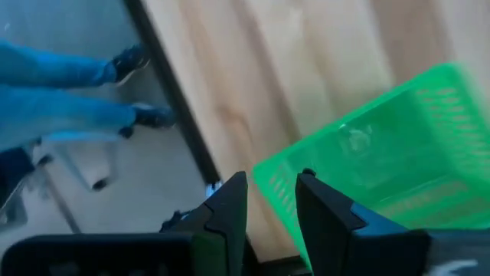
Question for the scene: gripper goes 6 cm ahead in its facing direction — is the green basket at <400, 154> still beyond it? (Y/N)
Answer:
Y
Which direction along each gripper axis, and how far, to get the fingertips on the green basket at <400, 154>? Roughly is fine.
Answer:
right 12 cm, down 3 cm and forward 10 cm
